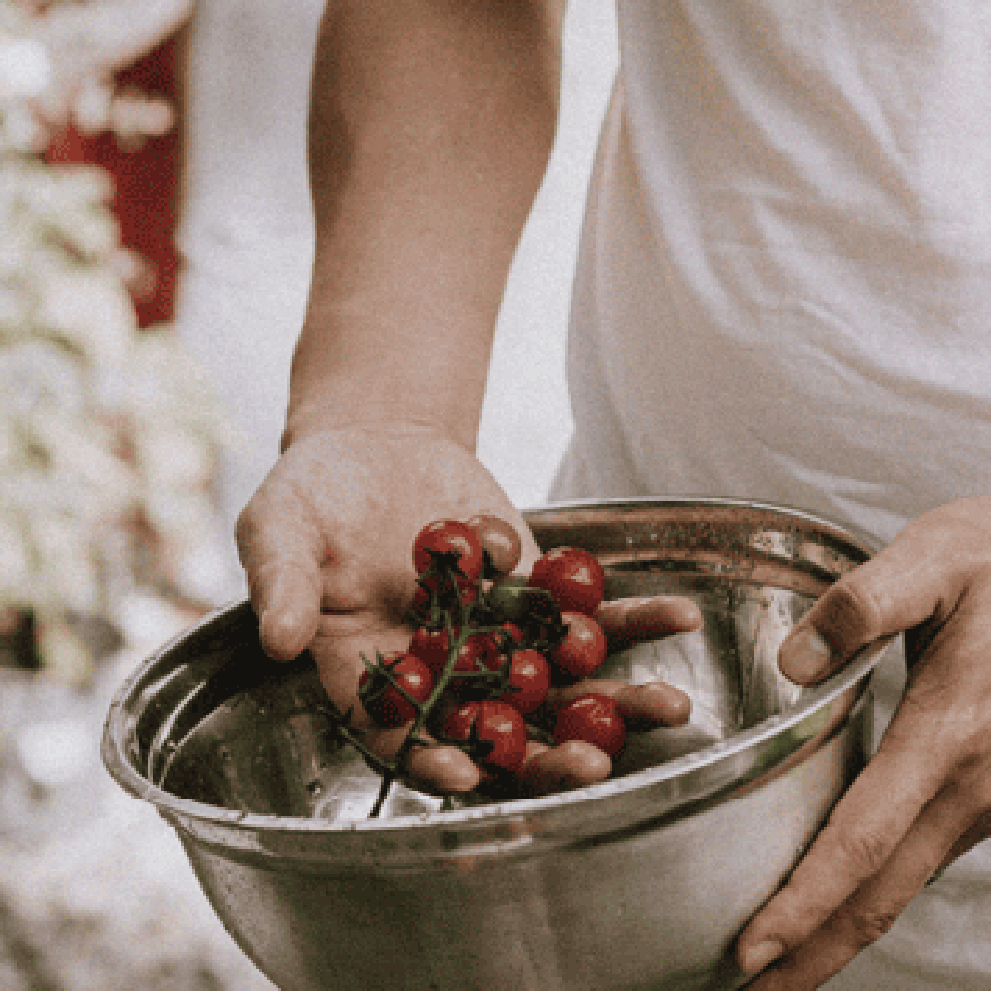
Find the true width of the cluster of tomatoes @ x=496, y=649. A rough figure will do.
4in
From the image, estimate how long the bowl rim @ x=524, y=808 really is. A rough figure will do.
9in
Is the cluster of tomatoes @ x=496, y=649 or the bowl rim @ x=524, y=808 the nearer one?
The bowl rim
